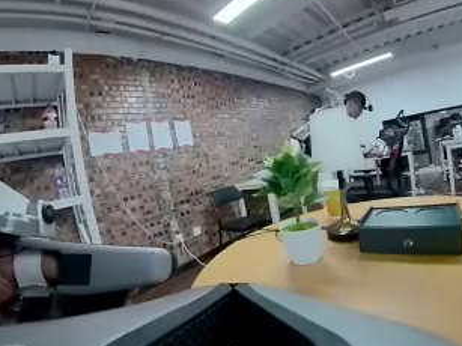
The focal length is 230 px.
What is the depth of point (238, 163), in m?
3.22
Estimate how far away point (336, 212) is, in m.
0.84
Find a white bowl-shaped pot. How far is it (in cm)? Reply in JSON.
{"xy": [304, 244], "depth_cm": 53.6}
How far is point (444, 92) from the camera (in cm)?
356.3
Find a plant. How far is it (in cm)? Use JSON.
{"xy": [291, 175], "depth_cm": 54.4}
